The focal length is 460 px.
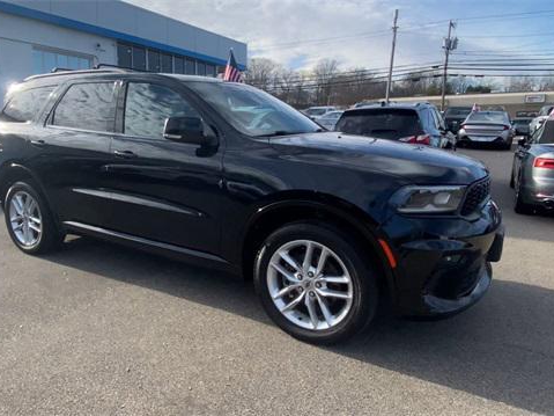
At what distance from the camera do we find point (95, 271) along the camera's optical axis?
4.32 m

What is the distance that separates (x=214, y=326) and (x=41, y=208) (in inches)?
95.1

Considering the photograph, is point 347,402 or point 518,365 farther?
point 518,365

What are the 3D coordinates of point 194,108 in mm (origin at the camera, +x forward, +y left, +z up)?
(3618, 659, 796)

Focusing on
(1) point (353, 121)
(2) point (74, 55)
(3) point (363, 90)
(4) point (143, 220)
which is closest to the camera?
(4) point (143, 220)

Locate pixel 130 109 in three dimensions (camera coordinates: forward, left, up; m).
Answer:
(3.92, 1.29, 0.86)

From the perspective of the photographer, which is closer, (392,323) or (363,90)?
(392,323)

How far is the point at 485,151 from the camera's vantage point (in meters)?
19.5

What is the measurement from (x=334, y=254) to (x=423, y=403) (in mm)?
990

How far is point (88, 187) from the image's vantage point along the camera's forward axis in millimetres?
4076

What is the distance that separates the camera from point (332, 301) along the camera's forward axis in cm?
318

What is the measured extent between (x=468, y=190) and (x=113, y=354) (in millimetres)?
2542

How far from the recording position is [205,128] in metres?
3.50

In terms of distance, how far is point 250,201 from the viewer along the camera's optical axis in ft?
10.7

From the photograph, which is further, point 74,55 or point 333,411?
point 74,55

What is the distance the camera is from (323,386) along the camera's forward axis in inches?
106

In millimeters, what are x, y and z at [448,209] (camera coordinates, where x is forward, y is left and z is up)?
(2963, -1072, -7)

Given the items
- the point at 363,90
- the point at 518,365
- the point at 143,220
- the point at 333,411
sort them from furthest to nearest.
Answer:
the point at 363,90
the point at 143,220
the point at 518,365
the point at 333,411

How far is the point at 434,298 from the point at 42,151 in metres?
3.77

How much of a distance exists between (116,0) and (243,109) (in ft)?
62.7

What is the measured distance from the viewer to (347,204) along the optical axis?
2943 mm

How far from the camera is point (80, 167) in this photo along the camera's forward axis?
13.4ft

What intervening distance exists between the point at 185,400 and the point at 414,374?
1.41m
